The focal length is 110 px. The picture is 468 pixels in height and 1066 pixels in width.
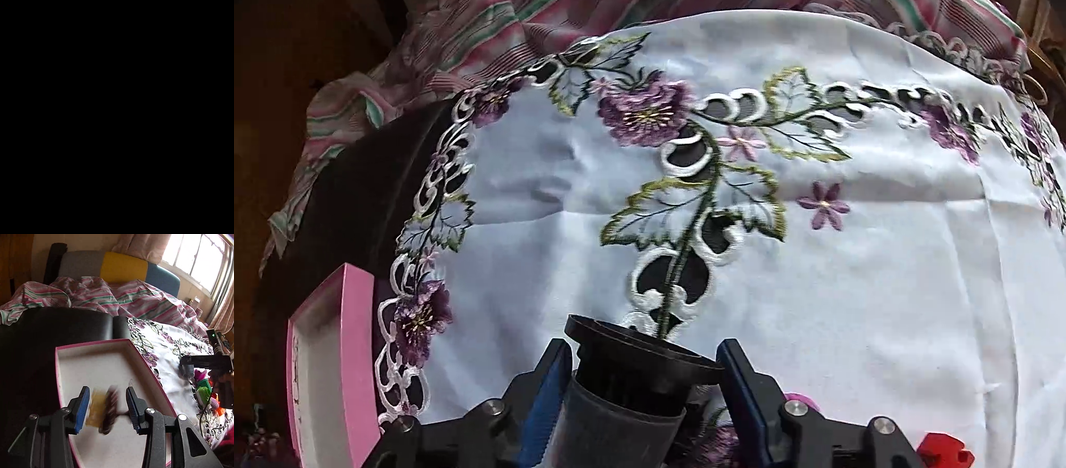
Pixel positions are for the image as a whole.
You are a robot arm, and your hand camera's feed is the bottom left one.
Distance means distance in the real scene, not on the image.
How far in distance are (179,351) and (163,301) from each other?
38.0 centimetres

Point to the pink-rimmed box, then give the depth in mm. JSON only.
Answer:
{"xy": [137, 360], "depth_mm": 271}

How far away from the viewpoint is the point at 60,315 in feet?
1.24

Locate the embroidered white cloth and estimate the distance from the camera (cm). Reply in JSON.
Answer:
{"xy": [171, 345], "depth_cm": 41.2}

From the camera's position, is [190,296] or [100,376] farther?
[190,296]

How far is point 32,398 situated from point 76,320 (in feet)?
0.97

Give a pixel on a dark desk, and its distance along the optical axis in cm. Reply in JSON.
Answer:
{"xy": [18, 351], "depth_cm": 21.8}

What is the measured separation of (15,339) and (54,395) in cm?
24.4

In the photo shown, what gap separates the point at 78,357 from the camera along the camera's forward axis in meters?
0.25

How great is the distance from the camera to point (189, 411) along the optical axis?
21.8 cm

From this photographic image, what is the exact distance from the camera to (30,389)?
0.17m

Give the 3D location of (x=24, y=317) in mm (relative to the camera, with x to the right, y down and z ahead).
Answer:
(-387, -157, 329)

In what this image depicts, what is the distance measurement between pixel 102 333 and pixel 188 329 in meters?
0.56

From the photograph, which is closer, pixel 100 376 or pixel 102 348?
pixel 100 376

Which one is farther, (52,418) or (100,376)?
(100,376)

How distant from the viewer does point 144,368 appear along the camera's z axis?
250 mm

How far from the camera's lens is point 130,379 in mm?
242

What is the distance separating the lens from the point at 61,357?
0.759ft

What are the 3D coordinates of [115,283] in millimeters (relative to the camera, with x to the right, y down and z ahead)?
(2, -564, 804)

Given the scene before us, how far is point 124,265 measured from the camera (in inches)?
28.68
